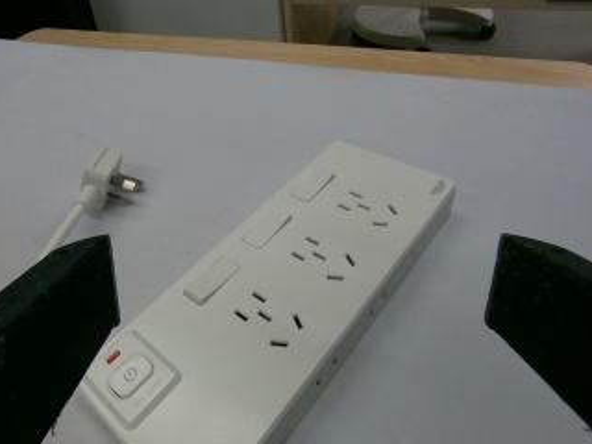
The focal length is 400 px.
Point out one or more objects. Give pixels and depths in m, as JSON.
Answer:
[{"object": "power button", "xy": [130, 372], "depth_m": 0.168}]

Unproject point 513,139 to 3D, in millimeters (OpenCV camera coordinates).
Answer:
(157, -60, 304)

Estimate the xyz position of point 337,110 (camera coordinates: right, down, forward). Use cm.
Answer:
(3.5, -9.6, 34.9)

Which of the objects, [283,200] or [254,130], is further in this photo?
[254,130]

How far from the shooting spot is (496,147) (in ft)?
0.983

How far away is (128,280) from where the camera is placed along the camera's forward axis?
236 mm

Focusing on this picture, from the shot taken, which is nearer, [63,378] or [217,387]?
[63,378]

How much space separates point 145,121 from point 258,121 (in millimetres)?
108

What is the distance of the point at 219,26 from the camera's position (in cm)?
144.2

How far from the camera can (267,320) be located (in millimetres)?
185

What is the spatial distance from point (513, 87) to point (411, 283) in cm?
22.7

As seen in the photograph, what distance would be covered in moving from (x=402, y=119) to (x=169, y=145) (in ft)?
0.634

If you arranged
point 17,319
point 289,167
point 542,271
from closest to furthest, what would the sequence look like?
point 17,319 → point 542,271 → point 289,167

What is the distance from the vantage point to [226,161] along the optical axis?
310mm

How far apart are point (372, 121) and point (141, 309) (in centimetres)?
22.9

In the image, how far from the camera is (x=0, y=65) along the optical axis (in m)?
0.487

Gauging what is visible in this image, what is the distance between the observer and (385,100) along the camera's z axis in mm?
352

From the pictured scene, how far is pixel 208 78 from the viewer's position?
409mm
